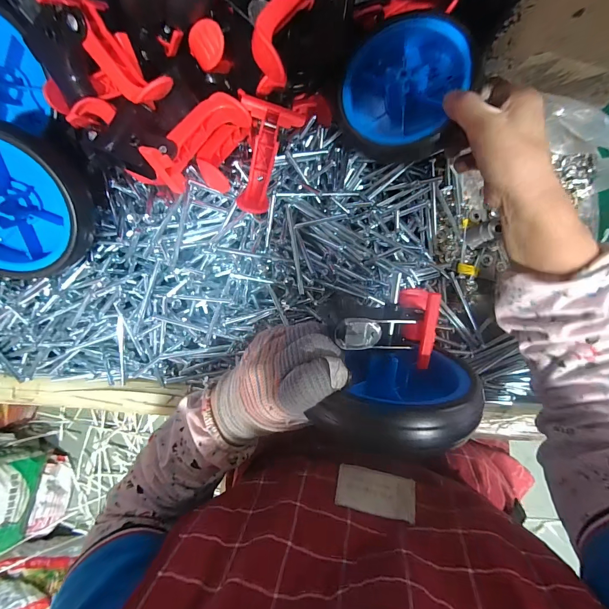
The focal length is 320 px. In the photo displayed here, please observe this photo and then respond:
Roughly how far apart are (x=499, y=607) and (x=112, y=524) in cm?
30.7

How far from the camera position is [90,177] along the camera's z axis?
0.317 meters

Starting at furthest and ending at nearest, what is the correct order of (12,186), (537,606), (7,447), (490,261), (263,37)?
1. (7,447)
2. (490,261)
3. (12,186)
4. (263,37)
5. (537,606)

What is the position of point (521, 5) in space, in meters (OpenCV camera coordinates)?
(0.169, -0.233, 0.251)

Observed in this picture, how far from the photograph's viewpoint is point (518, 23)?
26.8cm

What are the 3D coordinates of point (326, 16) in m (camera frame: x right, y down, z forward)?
(0.022, -0.287, 0.321)

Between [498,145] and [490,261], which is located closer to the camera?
[498,145]

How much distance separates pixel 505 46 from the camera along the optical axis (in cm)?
28.7

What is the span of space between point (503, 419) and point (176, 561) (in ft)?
1.152

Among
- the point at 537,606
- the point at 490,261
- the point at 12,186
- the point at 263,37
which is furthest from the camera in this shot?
the point at 490,261

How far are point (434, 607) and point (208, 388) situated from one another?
21.5cm

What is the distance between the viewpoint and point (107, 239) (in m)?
0.344

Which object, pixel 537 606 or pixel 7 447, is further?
pixel 7 447

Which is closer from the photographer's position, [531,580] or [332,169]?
[531,580]

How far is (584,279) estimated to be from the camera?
0.244 m

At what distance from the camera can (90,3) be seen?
0.822 ft

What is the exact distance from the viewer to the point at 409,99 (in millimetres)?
313

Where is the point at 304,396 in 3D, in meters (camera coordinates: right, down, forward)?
(0.000, 0.053, 0.184)

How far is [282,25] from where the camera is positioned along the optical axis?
267 mm

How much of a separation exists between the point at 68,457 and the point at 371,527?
123.5 cm

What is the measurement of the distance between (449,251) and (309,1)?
27.8 centimetres

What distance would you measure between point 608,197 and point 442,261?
21.7 centimetres

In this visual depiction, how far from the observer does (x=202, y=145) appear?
293 millimetres
